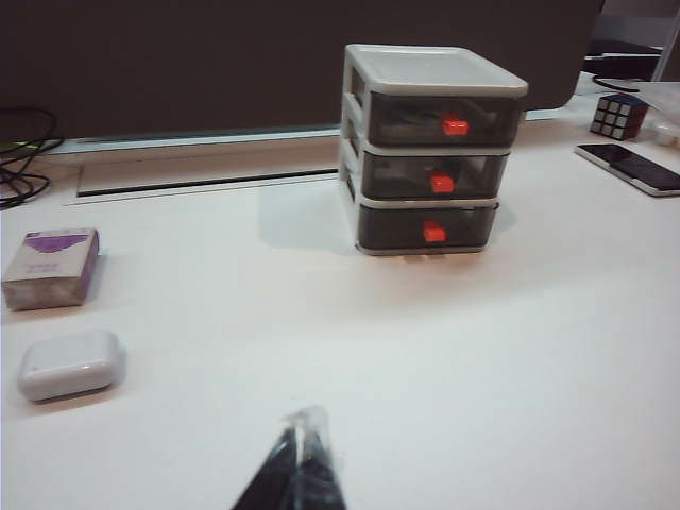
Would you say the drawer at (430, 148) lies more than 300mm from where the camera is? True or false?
True.
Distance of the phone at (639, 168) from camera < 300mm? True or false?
False.
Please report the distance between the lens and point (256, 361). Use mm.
332mm.
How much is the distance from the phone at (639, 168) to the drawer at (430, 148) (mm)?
416mm.
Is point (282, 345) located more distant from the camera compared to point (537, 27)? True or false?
False.
